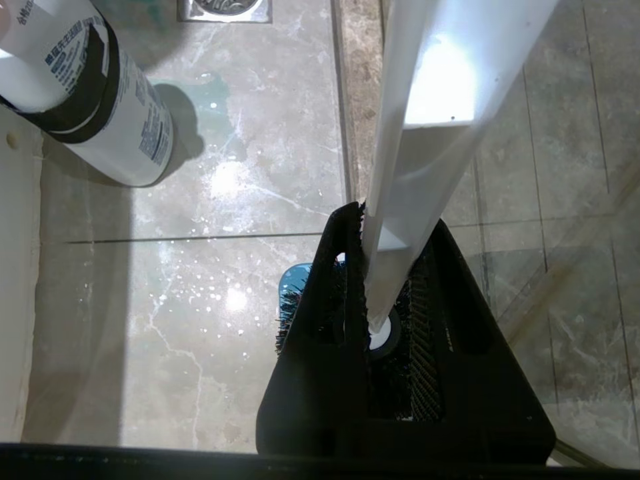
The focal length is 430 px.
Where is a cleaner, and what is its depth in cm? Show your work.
Pixel: (73, 87)
Opposite edges: (17, 113), (107, 23)
Size in the image = sqrt((107 - 17)**2 + (113 - 23)**2) = 127 px
Physical size ~ 8.3 cm
Distance from the camera = focal length * physical size / size in the image = 430 * 8.3 / 127 = 28.1 cm
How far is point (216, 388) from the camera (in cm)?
41.4
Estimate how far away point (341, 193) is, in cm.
45.1
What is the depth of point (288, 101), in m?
0.46
